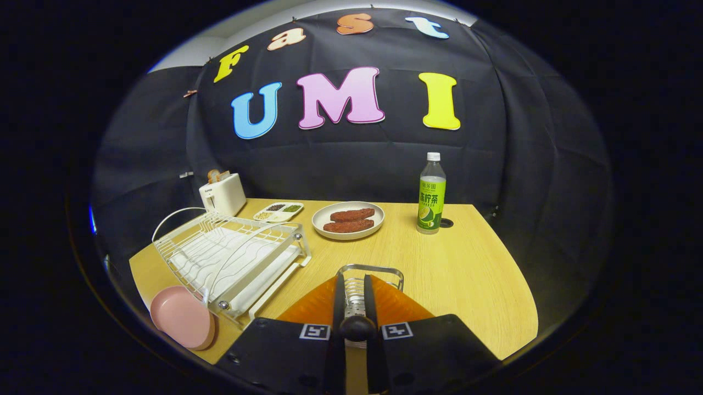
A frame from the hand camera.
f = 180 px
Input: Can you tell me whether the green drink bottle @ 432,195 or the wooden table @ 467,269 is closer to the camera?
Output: the wooden table
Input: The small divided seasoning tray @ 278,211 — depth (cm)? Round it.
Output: 58 cm
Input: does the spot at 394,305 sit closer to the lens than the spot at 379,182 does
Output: yep
